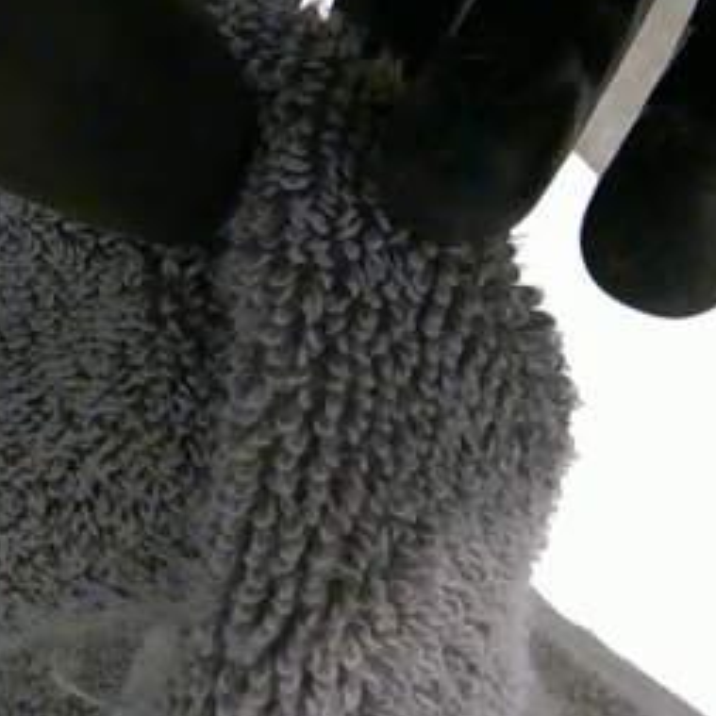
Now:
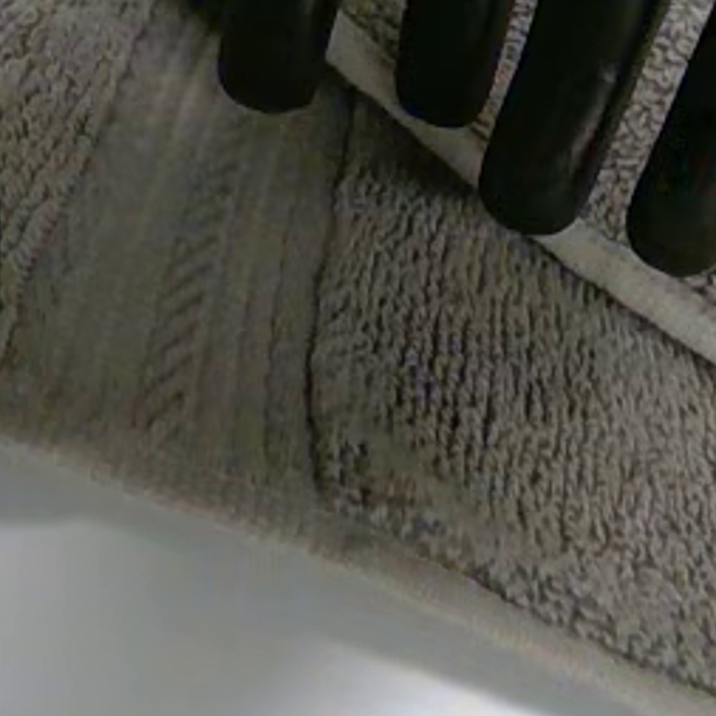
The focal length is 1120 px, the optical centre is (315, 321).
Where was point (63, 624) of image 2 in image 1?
out of view
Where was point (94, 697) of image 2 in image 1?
out of view
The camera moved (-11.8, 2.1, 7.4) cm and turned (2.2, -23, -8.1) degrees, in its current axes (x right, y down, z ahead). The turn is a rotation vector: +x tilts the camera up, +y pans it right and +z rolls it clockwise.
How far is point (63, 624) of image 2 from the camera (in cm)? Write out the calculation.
Match in image 1: out of view, so can't triangulate
Estimated depth ~ 13.8 cm
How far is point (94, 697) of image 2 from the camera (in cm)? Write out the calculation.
Match in image 1: out of view, so can't triangulate
Estimated depth ~ 13.4 cm
